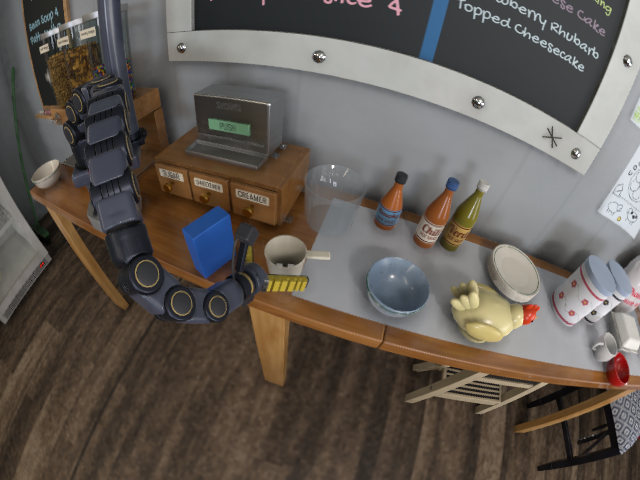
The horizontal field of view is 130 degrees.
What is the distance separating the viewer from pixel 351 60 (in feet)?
1.730

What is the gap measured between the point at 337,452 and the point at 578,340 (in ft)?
3.346

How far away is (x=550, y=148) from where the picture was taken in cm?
49.3

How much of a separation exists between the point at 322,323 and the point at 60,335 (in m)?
1.622

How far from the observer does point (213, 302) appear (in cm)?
34.2

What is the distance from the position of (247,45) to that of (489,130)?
618 millimetres

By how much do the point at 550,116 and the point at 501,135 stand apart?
13.9cm

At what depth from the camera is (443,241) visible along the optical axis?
2.263 feet

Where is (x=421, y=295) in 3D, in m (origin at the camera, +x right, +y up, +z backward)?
(0.210, -0.115, -0.549)

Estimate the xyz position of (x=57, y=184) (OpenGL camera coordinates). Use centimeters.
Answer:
(-95.2, 20.1, -69.0)

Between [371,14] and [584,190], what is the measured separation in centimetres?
72.4

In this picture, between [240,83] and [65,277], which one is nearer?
[240,83]

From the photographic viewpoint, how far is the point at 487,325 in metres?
0.463

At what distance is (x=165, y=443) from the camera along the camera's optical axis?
0.873m

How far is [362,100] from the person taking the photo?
0.613 metres

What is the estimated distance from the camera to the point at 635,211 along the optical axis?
475mm

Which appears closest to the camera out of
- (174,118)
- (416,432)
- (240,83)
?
(240,83)

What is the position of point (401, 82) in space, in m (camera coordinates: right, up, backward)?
(0.178, 0.344, -0.531)

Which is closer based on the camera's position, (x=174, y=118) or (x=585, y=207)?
(x=585, y=207)

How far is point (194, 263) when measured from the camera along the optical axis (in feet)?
1.789

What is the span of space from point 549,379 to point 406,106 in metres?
0.760

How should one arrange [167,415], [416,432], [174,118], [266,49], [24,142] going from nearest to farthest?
[266,49]
[174,118]
[167,415]
[416,432]
[24,142]

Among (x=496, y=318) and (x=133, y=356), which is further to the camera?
(x=133, y=356)
